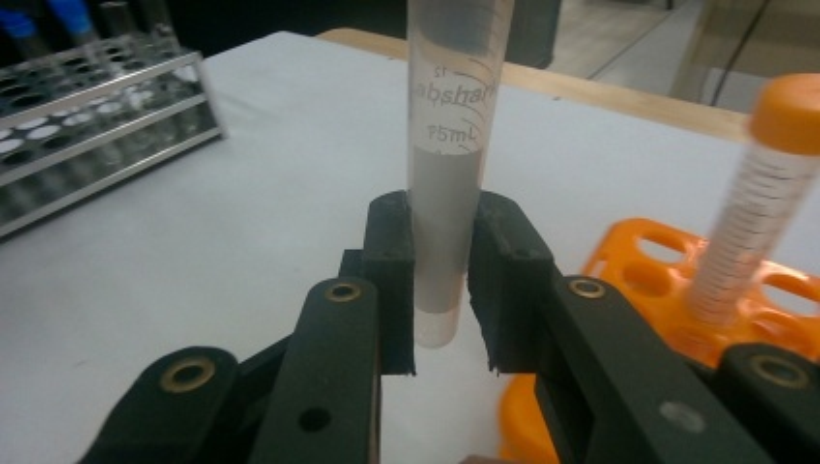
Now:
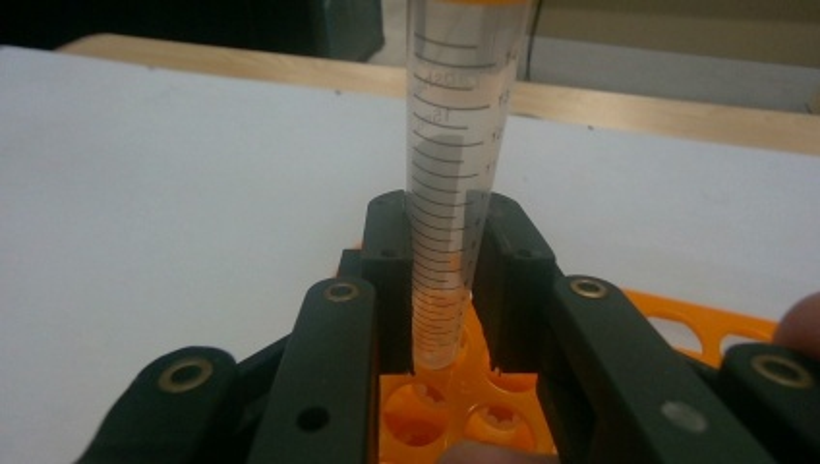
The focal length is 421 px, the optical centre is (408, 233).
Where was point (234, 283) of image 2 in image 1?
hidden
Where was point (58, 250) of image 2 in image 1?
[338, 185]
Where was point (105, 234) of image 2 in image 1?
[370, 181]
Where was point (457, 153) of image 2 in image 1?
moved
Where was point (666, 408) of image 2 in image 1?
on the gripper
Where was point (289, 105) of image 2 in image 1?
[510, 103]
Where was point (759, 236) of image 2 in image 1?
out of view
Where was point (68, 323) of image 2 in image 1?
[351, 238]
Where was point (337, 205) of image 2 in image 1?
[561, 194]
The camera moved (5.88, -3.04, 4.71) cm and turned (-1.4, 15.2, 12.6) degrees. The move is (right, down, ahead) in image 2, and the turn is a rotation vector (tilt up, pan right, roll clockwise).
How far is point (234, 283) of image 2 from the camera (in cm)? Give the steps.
In image 1: hidden, so can't triangulate
Depth by eye ≈ 21.0 cm
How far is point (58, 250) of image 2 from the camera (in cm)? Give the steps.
In image 1: (338, 185)
Lens distortion: small
Corrected for the turn = (338, 185) rotated by (1.4, -15.2, -12.6) degrees = (204, 201)
Parallax in x = 204 − 58 = 146 px
Pixels from centre = 204 − 408 = -204 px
Depth = (focal length × move right − pixels from centre × move ahead) ÷ parallax = (421 × 5.88 − (-204) × 4.71) ÷ 146 = (2475.48 − (-960.84)) ÷ 146 = 3436.32 ÷ 146 = 23.5 cm
